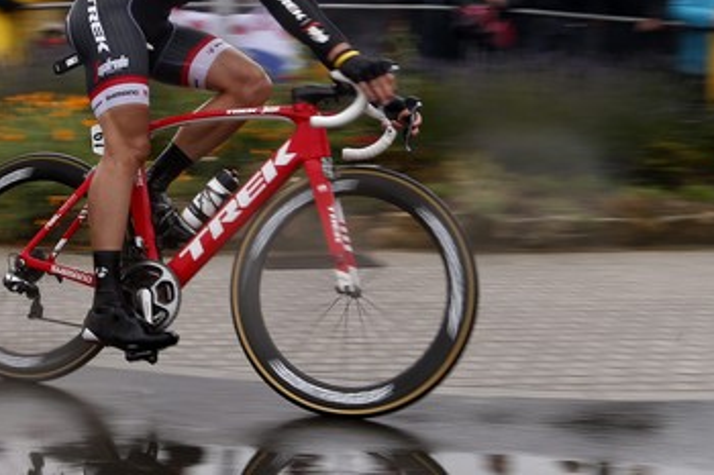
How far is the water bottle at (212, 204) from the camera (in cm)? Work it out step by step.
Opposite edges: (236, 171), (184, 227)
True size ≈ 26.8 cm
Size in pixels = √((236 - 184)² + (227 - 171)²) = 76 px
Focal length ≈ 1820 px
Depth = focal length × true size / size in pixels = 1820 × 26.8 / 76 = 641.8 cm
